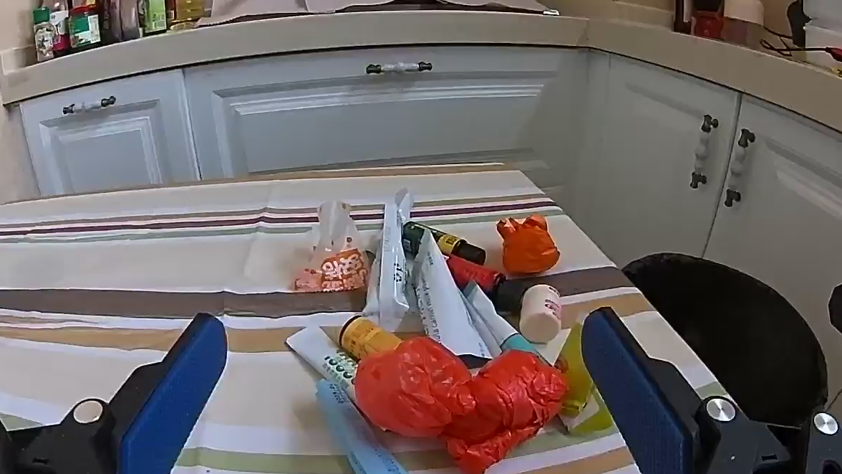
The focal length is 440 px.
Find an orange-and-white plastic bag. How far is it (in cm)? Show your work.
Pixel: (338, 268)
Opposite edges: (330, 290), (332, 201)
Span in the image = √((332 − 330)² + (290 − 201)²) = 89 px
True span ≈ 6.6 cm
Distance from the camera = focal length × true span / span in the image = 440 × 6.6 / 89 = 32.6 cm
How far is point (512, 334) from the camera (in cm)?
24.2
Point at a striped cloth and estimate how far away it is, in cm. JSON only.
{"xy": [44, 303], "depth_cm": 26.8}
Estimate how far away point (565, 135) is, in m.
0.909
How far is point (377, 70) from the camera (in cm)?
74.7
